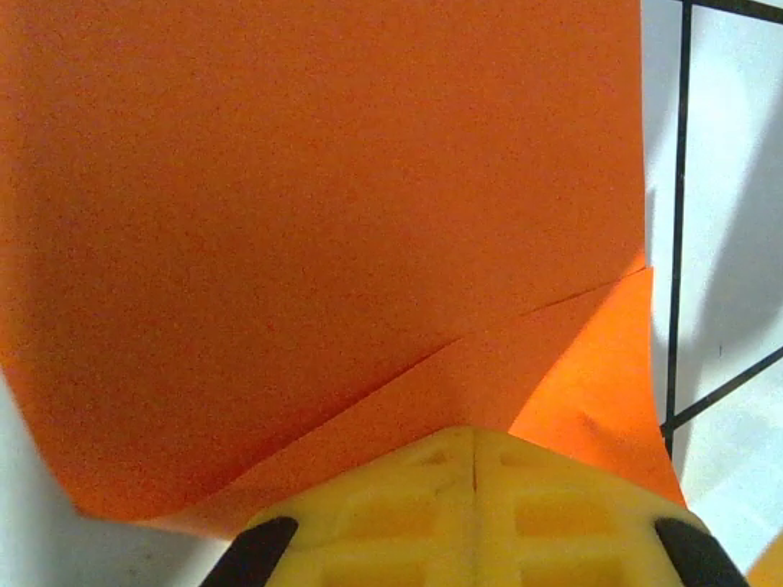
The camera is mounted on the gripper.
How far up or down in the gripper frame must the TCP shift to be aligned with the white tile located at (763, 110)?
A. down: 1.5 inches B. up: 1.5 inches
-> B
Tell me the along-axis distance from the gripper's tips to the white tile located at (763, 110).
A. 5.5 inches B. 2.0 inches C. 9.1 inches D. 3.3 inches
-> D
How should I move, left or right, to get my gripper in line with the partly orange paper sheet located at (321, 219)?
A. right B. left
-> B
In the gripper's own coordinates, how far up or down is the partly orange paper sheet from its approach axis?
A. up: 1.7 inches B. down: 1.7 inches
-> A
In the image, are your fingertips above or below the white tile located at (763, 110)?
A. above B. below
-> B
